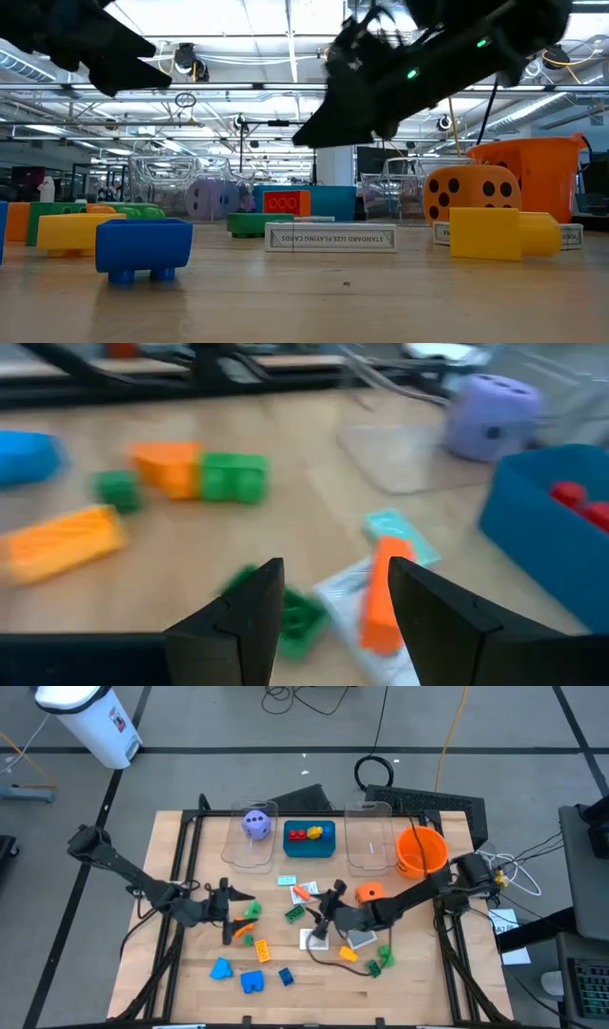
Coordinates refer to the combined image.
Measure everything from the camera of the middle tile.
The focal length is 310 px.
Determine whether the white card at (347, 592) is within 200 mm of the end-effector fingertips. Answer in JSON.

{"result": true}

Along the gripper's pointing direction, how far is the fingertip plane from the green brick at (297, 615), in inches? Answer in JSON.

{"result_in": 2.3}

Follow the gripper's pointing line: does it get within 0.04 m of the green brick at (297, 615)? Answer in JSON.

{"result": false}

